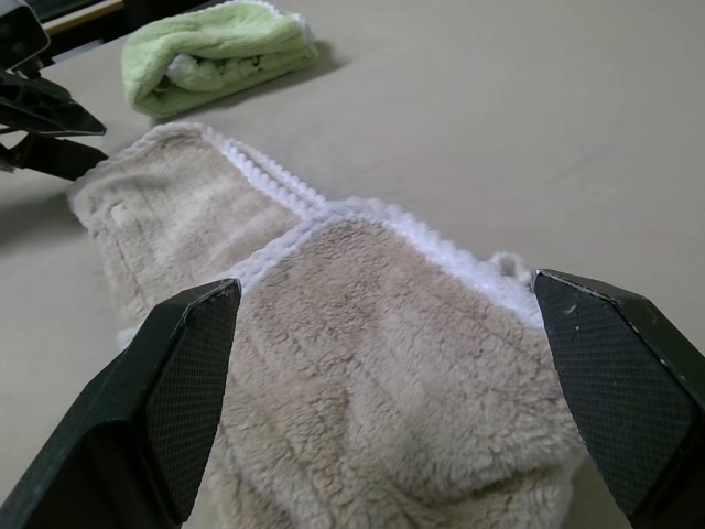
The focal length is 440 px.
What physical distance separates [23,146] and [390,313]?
274 mm

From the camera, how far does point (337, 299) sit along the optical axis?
170 mm

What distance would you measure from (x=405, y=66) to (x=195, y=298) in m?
0.32

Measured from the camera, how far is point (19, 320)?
0.752 ft

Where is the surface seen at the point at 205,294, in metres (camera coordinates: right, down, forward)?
(-0.028, 0.006, 0.085)

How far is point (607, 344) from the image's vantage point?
0.07m

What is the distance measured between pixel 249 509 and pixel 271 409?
1.18 inches

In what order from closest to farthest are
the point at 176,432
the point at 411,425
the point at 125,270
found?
the point at 176,432 → the point at 411,425 → the point at 125,270

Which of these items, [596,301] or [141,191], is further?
[141,191]

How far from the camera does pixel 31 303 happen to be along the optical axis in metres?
0.24

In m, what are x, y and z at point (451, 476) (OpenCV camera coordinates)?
(0.027, 0.055, 0.111)

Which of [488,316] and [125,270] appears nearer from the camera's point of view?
[488,316]

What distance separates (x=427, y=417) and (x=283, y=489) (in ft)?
0.15

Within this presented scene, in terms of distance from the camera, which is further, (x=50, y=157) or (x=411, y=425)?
(x=50, y=157)

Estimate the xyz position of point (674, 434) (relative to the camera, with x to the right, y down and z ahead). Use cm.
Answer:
(4.5, 2.4, 6.0)

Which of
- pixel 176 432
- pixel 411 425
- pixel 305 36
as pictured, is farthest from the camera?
pixel 305 36

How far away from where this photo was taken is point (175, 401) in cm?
6.6

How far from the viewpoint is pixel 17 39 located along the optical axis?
0.820 feet

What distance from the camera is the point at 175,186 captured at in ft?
0.90

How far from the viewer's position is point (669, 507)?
0.203 feet

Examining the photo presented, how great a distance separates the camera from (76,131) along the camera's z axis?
0.917 ft

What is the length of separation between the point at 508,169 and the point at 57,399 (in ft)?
0.78

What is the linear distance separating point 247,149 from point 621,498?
10.86 inches
